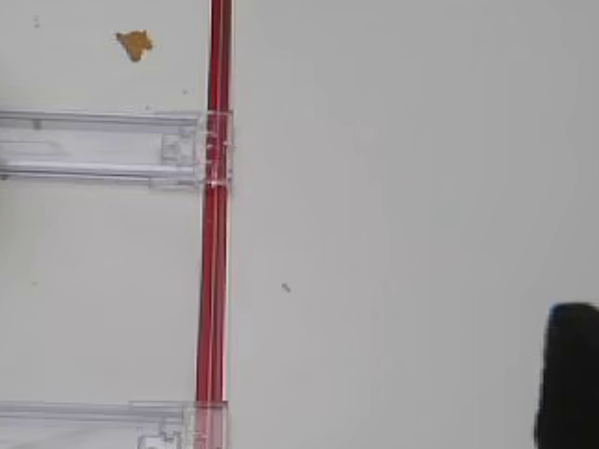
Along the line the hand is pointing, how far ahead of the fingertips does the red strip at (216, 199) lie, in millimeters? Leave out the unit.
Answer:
255
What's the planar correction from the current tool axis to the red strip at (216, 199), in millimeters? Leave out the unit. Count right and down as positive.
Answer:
(-3, 103)
